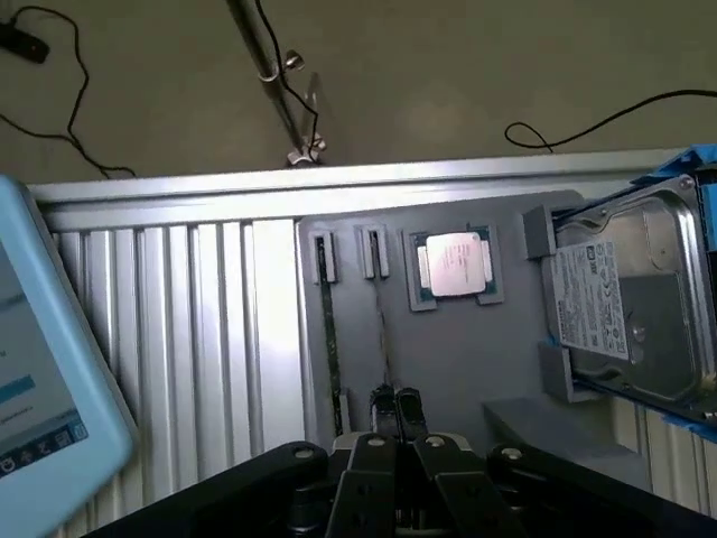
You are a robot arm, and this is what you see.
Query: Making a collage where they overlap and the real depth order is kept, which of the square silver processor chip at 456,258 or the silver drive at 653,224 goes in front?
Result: the silver drive
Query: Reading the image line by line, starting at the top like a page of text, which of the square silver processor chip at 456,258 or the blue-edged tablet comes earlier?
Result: the square silver processor chip
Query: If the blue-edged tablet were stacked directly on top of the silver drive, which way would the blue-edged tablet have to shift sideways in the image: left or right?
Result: right
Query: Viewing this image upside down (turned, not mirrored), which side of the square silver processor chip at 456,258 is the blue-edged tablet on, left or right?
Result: right
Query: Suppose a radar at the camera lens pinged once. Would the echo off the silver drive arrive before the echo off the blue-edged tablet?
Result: yes
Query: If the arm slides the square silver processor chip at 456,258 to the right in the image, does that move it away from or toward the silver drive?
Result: toward
